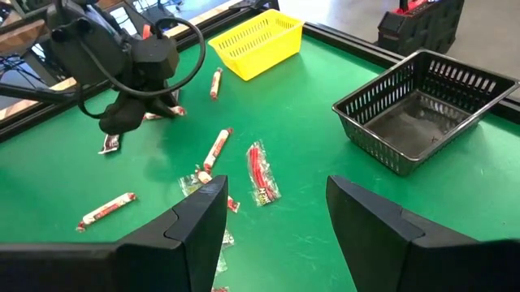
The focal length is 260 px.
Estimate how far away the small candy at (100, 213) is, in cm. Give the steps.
True size ≈ 8.1 cm
Edge pixels: (76, 228), (133, 193)
Size in the image = √((133 − 76)² + (228 − 193)²) = 67 px
Depth = focal length × true size ÷ size in the image = 260 × 8.1 ÷ 67 = 31.4 cm
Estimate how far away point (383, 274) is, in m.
0.069
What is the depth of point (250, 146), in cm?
36.8
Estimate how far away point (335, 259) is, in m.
0.244
